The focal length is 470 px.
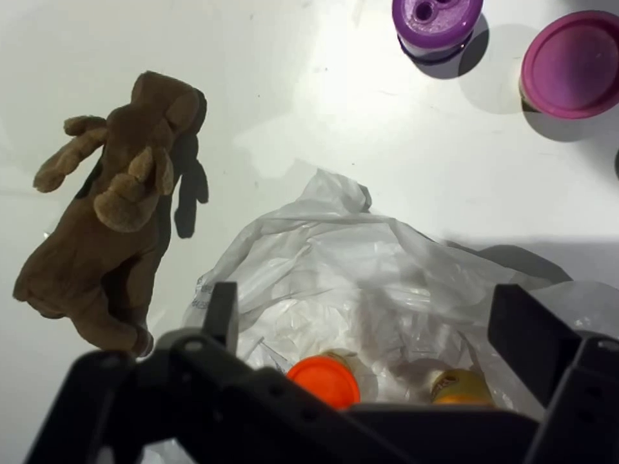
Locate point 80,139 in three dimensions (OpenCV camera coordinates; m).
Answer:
(-0.151, -0.061, 0.303)

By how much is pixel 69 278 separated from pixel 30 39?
216 millimetres

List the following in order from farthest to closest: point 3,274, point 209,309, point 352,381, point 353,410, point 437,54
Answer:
1. point 3,274
2. point 352,381
3. point 437,54
4. point 209,309
5. point 353,410

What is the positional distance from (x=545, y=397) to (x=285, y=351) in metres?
0.25

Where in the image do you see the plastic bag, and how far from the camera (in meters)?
(352, 258), 0.313 meters

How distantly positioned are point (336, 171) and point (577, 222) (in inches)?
6.01

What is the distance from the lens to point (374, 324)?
1.110ft

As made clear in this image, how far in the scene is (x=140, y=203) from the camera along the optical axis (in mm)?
302

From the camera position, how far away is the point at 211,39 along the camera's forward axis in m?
0.34

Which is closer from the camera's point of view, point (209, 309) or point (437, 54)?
point (209, 309)

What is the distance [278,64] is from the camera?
332 millimetres

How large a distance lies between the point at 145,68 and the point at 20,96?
0.420 feet

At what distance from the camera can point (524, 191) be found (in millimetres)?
307

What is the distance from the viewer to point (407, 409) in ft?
0.32

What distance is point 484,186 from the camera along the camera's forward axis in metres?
0.31

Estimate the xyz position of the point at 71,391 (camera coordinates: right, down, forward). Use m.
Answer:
(-0.049, 0.033, 0.094)

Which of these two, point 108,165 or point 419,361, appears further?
point 419,361

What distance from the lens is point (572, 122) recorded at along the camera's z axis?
29.4cm
